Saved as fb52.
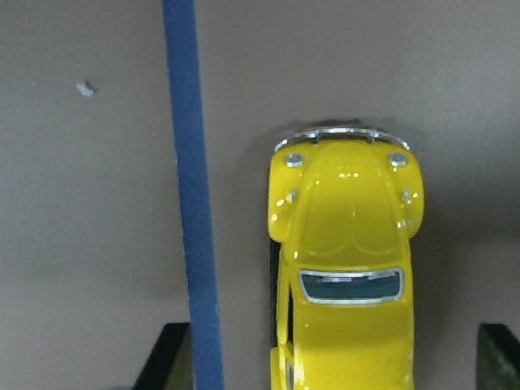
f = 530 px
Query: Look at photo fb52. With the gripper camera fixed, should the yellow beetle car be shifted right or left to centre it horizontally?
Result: Left.
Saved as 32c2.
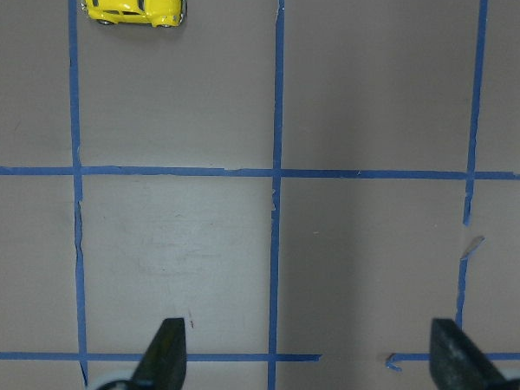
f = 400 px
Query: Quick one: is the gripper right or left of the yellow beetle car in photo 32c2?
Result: Right.
